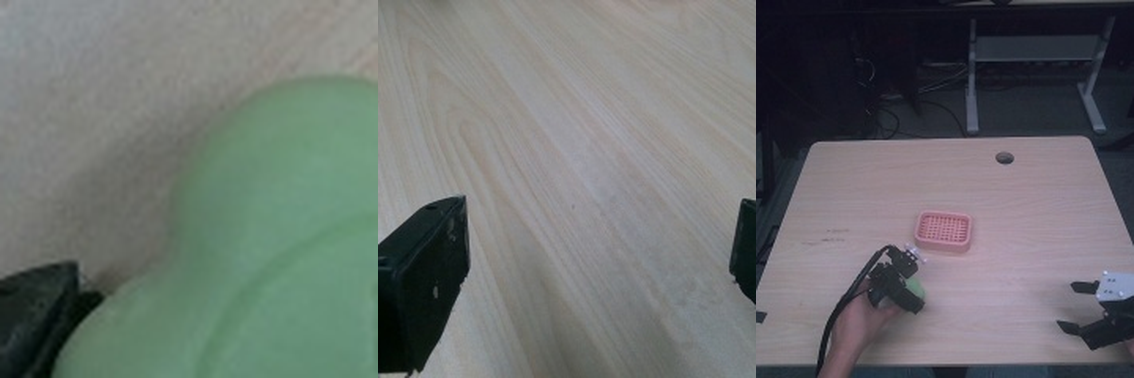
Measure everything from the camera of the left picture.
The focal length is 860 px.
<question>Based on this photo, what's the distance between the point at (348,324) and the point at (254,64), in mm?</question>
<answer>49 mm</answer>
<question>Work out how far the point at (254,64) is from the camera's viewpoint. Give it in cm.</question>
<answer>10.8 cm</answer>
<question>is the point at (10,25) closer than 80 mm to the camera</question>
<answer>no</answer>
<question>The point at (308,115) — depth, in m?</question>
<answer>0.072 m</answer>
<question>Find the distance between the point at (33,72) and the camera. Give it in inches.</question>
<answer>4.3 in</answer>
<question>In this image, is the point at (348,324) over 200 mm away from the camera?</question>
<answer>no</answer>
